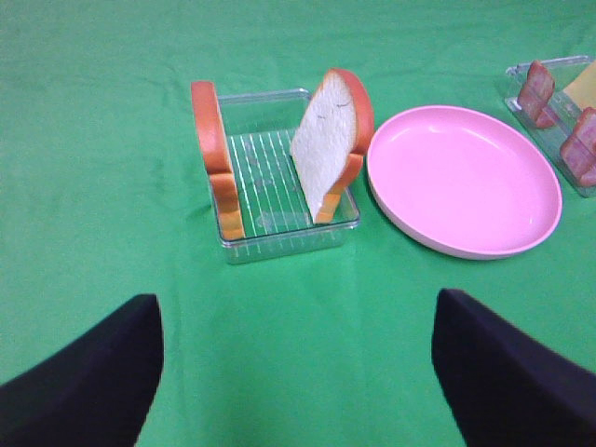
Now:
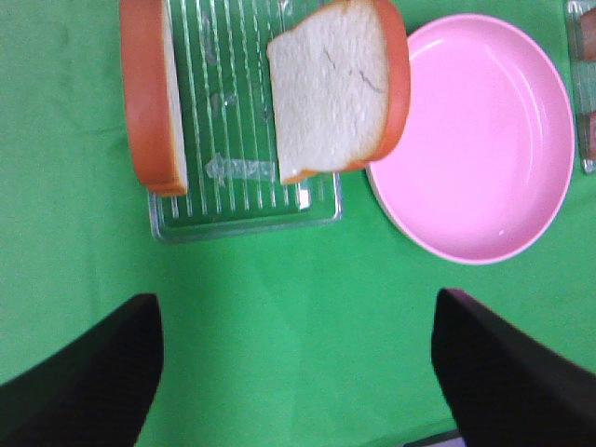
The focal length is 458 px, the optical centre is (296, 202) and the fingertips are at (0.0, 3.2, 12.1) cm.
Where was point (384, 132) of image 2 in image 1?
[357, 120]
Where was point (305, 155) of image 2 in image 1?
[323, 184]
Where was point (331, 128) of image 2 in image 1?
[332, 150]
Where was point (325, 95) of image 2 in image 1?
[324, 138]
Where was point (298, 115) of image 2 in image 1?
[313, 167]
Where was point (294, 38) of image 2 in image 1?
[302, 127]
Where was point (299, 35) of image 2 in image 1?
[304, 123]
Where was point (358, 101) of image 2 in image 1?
[340, 120]
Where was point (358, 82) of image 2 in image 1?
[337, 111]
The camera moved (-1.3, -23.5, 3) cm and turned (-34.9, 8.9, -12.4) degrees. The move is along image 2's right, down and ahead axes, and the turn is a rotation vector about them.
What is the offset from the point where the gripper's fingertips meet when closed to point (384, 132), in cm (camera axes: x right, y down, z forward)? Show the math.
In image 1: (357, 120)
Lens distortion: small
With the camera's turn undone = (357, 120) rotated by (34.9, -8.9, 12.4) degrees = (353, -234)
Shift in y = -234 − 132 = -366 px
Pixels from centre = -234 − 202 = -436 px
Depth = (focal length × move down − pixels from centre × move ahead) / shift = (458 × (-23.5) − (-436) × 3) / (-366) = (-10763 − (-1308)) / (-366) = -9455 / (-366) = 25.8 cm
Right of the camera = (x − centre x) × depth / focal length = (384 − 296) × 25.8 / 458 = 5.0 cm
Down from the camera = (y − centre y) × depth / focal length = (132 − 202) × 25.8 / 458 = -3.9 cm
Offset = (right, down, depth) − fingertips = (5.0, -3.9, 25.8) − (0.0, 3.2, 12.1) = (5.0, -7.1, 13.7) cm
Is that point where the fingertips would close? no
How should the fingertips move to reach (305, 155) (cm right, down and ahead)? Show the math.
In image 1: (323, 184)
Lens distortion: small
With the camera's turn undone = (323, 184) rotated by (34.9, -8.9, 12.4) degrees = (288, -143)
Shift in y = -143 − 155 = -298 px
Pixels from centre = -143 − 202 = -345 px
Depth = (focal length × move down − pixels from centre × move ahead) / shift = (458 × (-23.5) − (-345) × 3) / (-298) = (-10763 − (-1035)) / (-298) = -9728 / (-298) = 32.6 cm
Right of the camera = (x − centre x) × depth / focal length = (305 − 296) × 32.6 / 458 = 0.6 cm
Down from the camera = (y − centre y) × depth / focal length = (155 − 202) × 32.6 / 458 = -3.3 cm
Offset = (right, down, depth) − fingertips = (0.6, -3.3, 32.6) − (0.0, 3.2, 12.1) = (0.6, -6.5, 20.5) cm
Is that point where the fingertips would close? no
